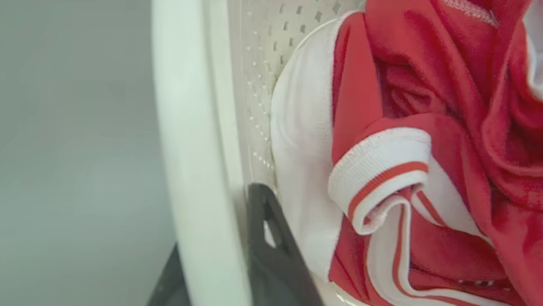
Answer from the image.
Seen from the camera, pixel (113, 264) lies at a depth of 0.322 meters.
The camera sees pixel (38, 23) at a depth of 0.348 meters.
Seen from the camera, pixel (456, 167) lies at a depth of 0.178 meters.
